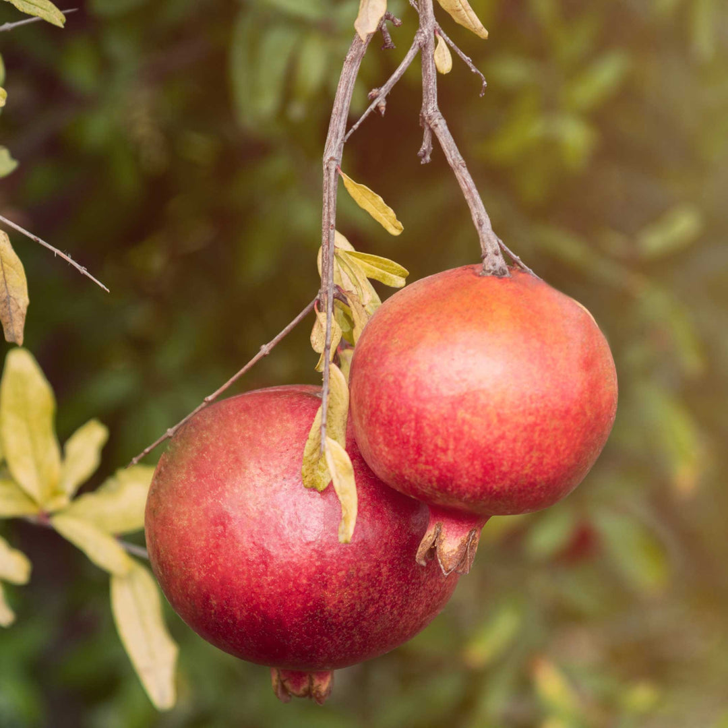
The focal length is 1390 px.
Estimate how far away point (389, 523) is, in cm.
37.4
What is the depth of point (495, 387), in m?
0.339
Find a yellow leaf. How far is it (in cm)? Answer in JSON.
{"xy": [145, 633], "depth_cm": 46.0}
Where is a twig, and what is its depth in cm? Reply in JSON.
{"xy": [228, 383], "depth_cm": 37.8}
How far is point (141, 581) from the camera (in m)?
0.472
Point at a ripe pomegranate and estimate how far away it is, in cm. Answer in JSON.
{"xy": [284, 545], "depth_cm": 36.6}
